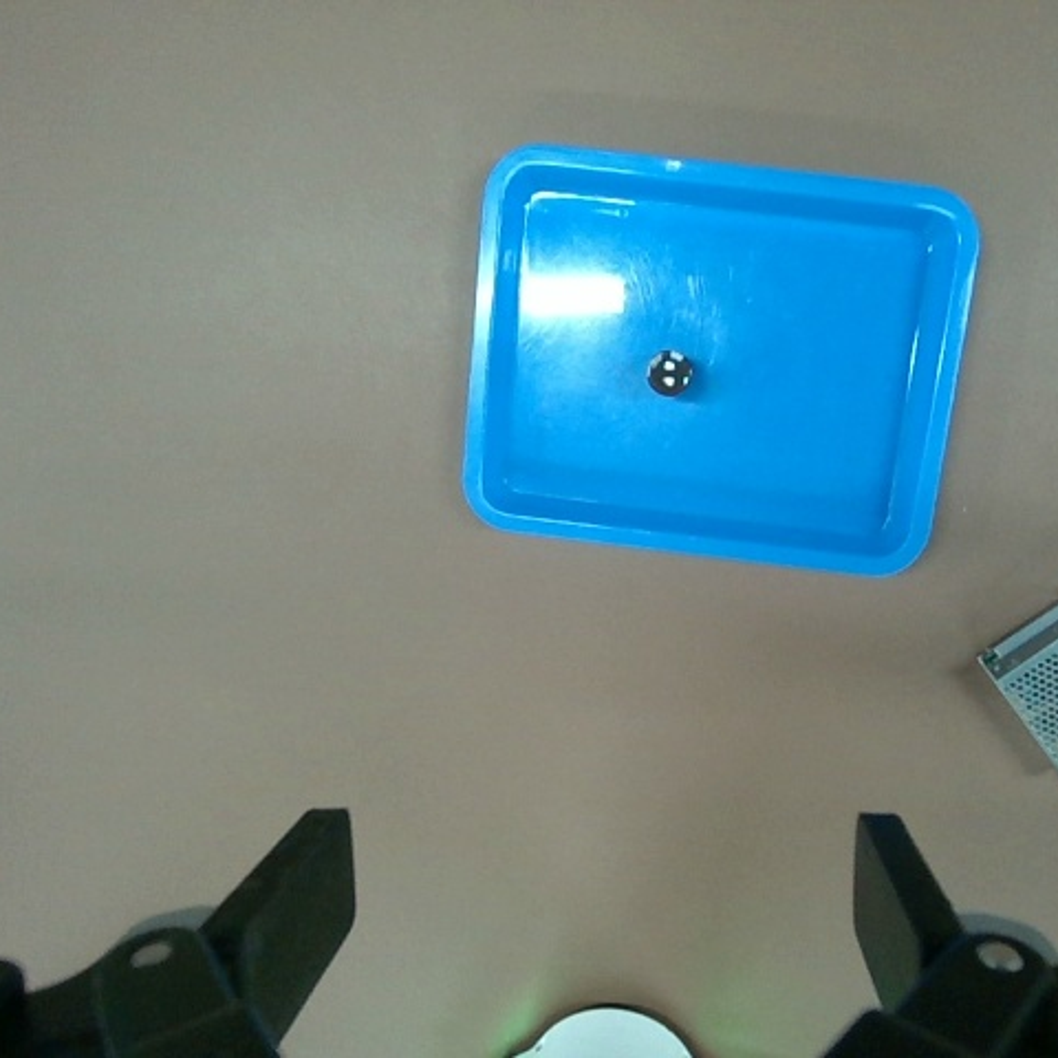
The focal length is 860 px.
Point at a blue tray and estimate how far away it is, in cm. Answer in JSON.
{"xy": [810, 296], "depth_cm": 59.8}
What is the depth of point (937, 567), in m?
0.63
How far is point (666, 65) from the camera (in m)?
0.58
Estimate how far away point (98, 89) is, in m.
0.59
